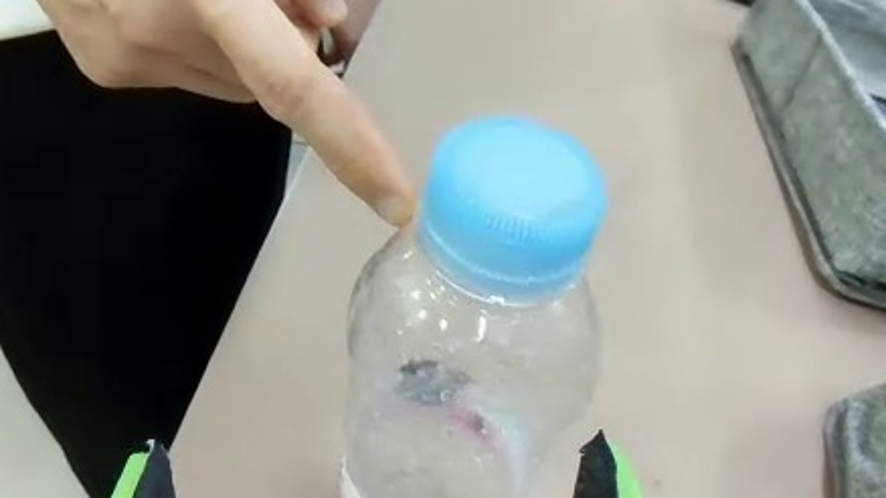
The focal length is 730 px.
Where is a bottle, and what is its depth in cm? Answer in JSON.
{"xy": [474, 363], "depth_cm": 13.7}
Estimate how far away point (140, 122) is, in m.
0.405
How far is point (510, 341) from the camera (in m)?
0.134
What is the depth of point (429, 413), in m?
0.149
